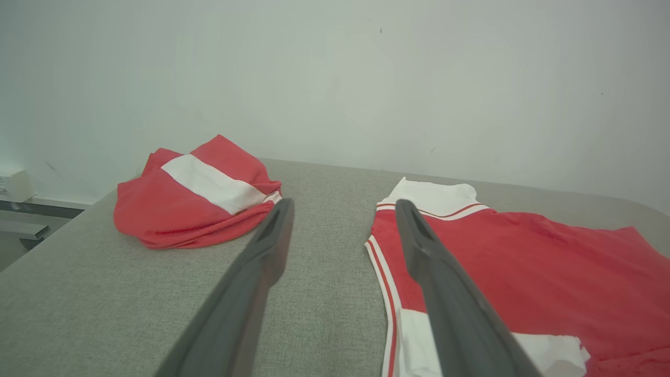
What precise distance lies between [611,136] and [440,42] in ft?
1.801

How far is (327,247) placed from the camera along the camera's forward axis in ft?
0.914

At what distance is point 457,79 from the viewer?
583 millimetres

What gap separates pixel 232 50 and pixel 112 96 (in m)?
0.329

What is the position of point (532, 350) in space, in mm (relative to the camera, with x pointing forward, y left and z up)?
(188, -153, -118)

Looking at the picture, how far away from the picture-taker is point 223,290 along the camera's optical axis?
69mm

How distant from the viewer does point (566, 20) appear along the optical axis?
52.3cm

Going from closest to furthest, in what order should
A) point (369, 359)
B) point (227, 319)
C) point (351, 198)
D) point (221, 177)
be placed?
point (227, 319), point (369, 359), point (221, 177), point (351, 198)

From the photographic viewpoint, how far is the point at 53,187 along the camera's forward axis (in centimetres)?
71.4

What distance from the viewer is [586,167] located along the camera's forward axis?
2.244 ft

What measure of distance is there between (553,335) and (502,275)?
0.218 feet

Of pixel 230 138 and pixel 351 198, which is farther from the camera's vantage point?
pixel 230 138

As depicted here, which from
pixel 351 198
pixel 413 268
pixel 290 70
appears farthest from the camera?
pixel 290 70

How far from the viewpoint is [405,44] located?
54.9 centimetres

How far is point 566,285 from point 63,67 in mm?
1030

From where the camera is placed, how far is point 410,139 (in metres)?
0.649

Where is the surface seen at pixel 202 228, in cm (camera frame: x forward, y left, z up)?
(26.8, 14.1, -3.2)

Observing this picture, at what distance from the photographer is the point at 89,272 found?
0.764 ft

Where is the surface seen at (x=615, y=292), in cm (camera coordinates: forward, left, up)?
(26.4, -31.4, -10.6)

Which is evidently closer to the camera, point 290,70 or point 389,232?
point 389,232

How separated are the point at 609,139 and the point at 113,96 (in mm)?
1283

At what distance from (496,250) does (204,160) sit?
0.357 m

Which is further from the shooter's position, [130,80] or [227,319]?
[130,80]
